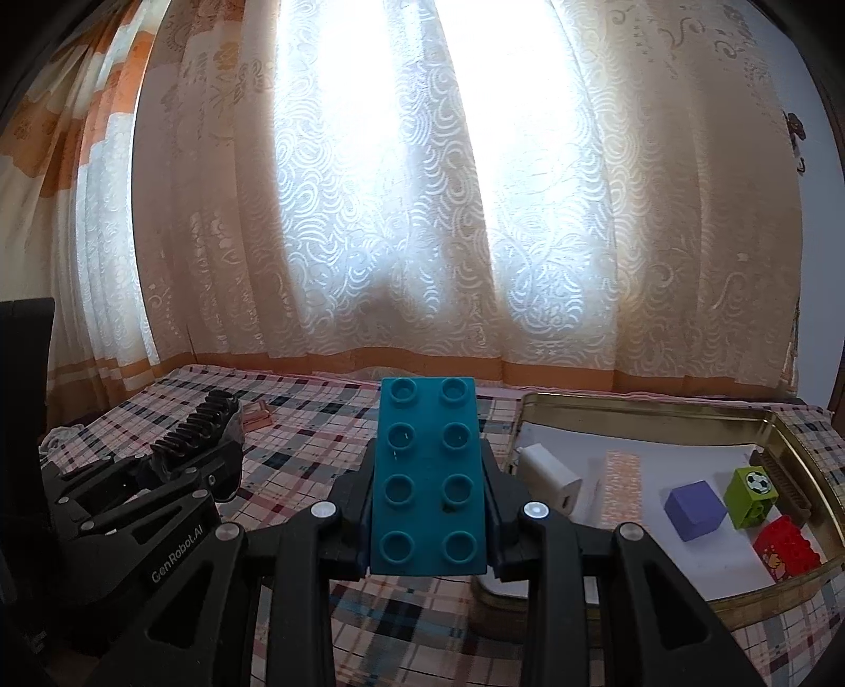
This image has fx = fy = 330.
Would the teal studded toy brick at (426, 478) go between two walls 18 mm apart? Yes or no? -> no
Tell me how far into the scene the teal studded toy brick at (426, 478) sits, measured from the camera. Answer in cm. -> I'd estimate 8.8 cm.
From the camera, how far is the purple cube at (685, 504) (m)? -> The camera is 0.157 m from the purple cube at (685, 504).
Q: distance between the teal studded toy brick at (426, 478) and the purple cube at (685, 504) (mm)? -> Just about 205 mm.
